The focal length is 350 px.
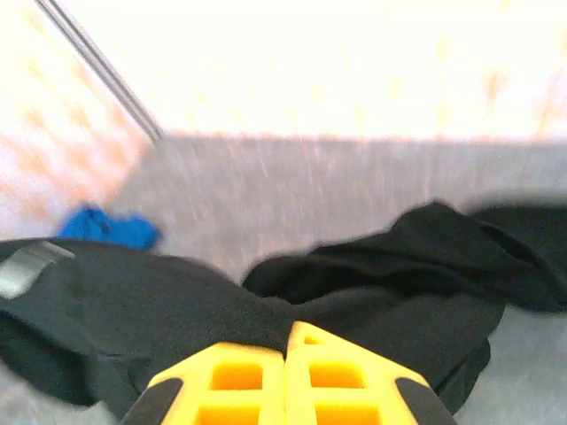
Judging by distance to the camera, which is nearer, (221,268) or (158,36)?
(221,268)

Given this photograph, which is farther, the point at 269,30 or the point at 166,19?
the point at 166,19

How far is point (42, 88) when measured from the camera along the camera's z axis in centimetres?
70.4

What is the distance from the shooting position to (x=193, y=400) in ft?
0.19

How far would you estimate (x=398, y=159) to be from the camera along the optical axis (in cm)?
58.3

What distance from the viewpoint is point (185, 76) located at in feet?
2.40

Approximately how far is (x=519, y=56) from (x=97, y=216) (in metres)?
0.79

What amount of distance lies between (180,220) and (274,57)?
0.35 m

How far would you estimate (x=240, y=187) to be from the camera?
67.4 cm

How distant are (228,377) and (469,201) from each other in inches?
19.83

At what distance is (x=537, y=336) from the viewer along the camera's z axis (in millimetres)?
371

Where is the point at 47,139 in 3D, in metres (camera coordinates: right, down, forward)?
(-0.505, -0.148, 0.722)

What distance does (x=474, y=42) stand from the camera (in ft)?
1.51

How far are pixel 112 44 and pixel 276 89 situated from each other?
385 millimetres

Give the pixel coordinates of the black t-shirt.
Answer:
[177,310]

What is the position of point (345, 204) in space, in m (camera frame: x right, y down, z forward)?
(0.094, -0.008, 0.564)

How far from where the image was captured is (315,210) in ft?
1.90

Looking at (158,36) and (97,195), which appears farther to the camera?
(97,195)
